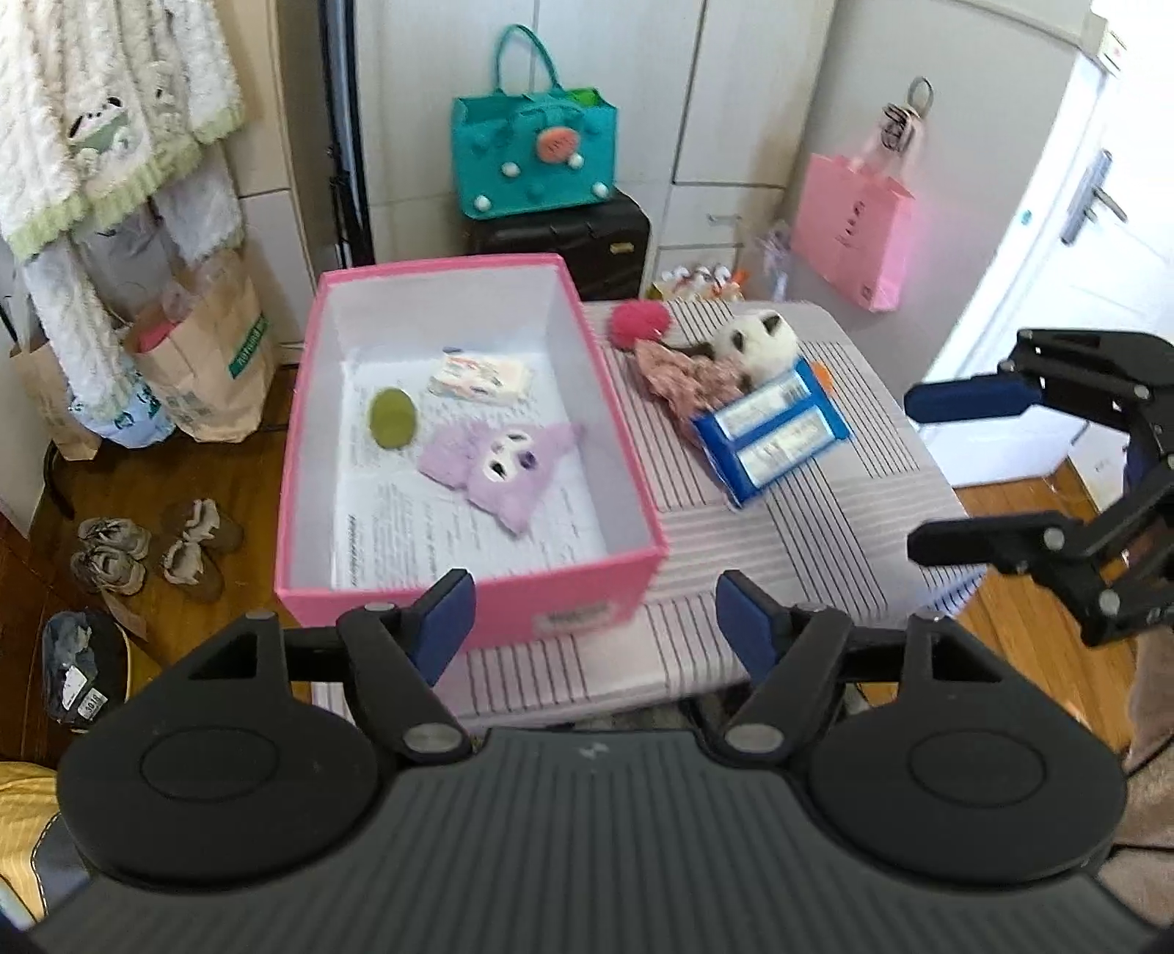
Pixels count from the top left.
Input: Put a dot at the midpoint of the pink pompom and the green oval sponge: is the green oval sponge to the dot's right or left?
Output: left
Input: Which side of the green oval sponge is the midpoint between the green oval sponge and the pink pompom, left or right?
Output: right
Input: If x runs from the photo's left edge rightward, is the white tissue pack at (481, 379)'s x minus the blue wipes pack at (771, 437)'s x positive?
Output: no
